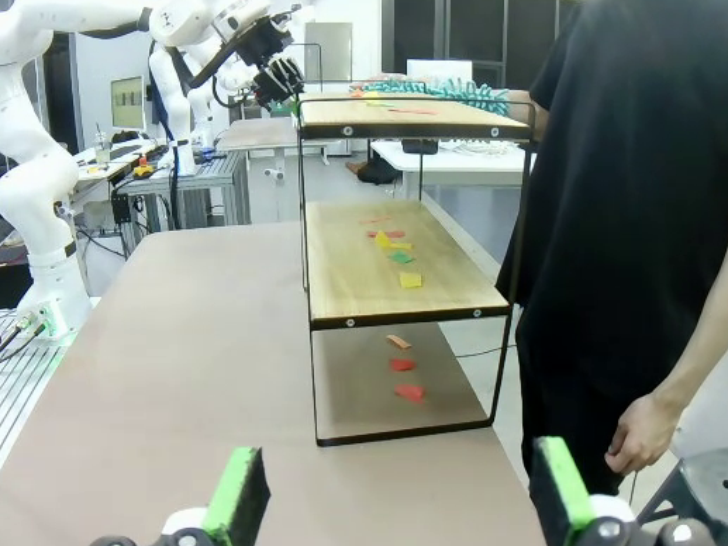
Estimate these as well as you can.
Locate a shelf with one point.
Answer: 399,255
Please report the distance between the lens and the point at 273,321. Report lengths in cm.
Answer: 81.0
